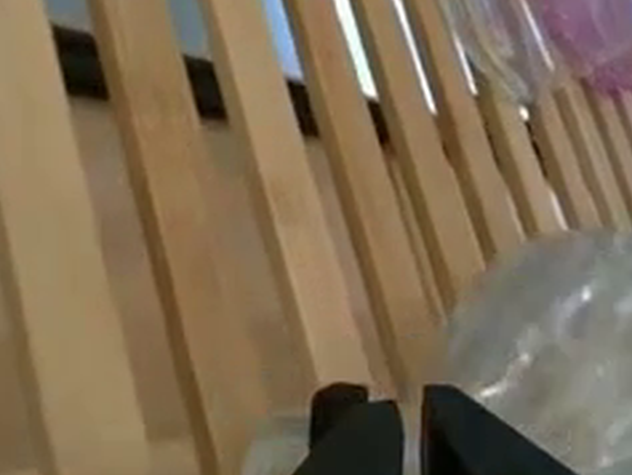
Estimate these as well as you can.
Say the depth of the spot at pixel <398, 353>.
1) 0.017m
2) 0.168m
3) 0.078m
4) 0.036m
2)
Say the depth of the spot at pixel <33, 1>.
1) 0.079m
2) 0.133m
2)
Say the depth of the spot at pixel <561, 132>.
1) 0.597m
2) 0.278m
2)
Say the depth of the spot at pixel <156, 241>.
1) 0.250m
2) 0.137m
2)
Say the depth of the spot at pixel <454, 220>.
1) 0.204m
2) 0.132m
1)
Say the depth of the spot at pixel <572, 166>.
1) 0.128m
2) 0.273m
2)
